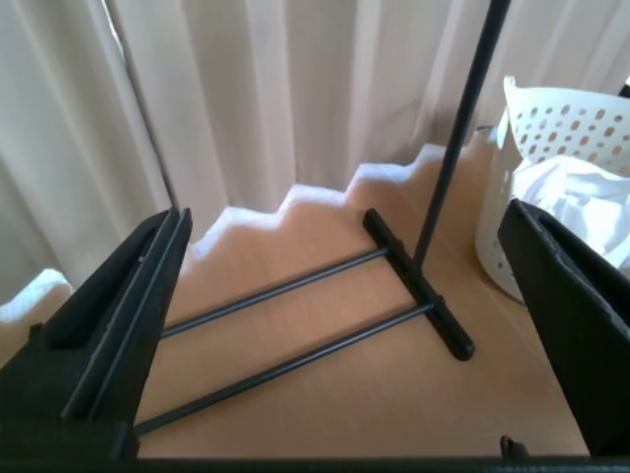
Please tell me the depth of the spot at pixel (508, 143) as seen from the camera. Report lengths in meters. Round it. Digits only.
Answer: 0.75
Which is closest to the camera between the spot at pixel (193, 373) and the spot at pixel (448, 208)?
Answer: spot at pixel (193, 373)
Give me the depth of the spot at pixel (415, 137). Report lengths in meters. Round it. Digits only.
Answer: 1.10
For this image, determine the depth of the spot at pixel (158, 84). Report lengths in meters. Round it. Digits only.
Answer: 0.68
